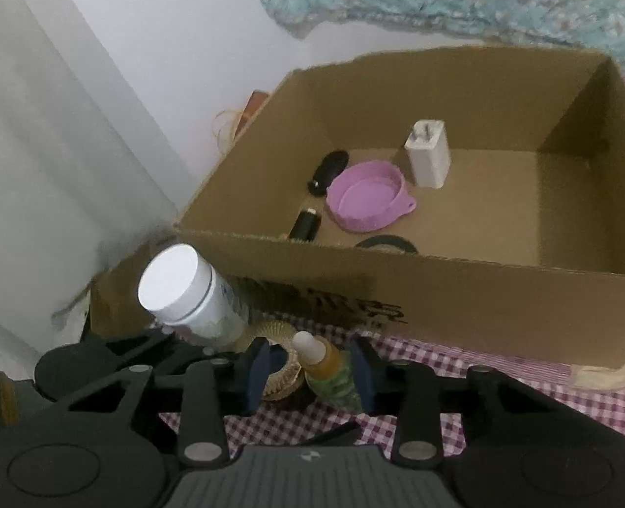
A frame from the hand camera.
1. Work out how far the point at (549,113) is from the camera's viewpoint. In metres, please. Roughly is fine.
around 0.26 metres
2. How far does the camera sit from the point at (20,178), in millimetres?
around 778 millimetres
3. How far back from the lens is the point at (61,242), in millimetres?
around 933 millimetres
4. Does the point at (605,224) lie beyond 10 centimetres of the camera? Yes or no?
yes
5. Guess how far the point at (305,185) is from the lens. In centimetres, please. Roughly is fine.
around 38 centimetres
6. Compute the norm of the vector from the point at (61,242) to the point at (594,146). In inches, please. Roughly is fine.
around 48 inches
